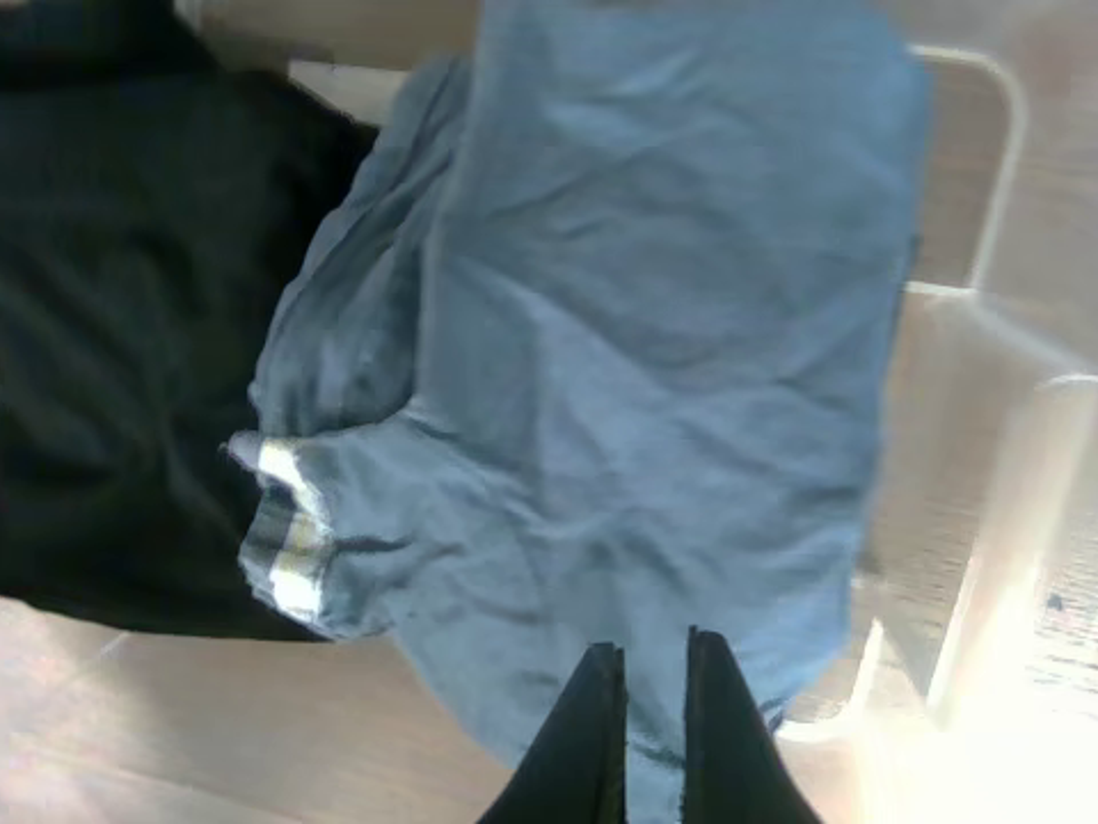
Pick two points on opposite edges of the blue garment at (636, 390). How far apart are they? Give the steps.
Physical size: about 17.0 cm
Opposite edges: (276, 326), (877, 433)
Apparent size = sqrt((877 - 276)^2 + (433 - 326)^2) = 610 px
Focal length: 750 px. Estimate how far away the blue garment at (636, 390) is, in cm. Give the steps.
Depth = focal length * physical size / apparent size = 750 * 17.0 / 610 = 20.9 cm
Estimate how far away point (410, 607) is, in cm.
21.9
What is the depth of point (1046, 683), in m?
0.26
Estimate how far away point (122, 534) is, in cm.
25.8
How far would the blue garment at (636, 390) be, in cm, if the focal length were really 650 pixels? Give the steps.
Depth = focal length * physical size / apparent size = 650 * 17.0 / 610 = 18.1 cm
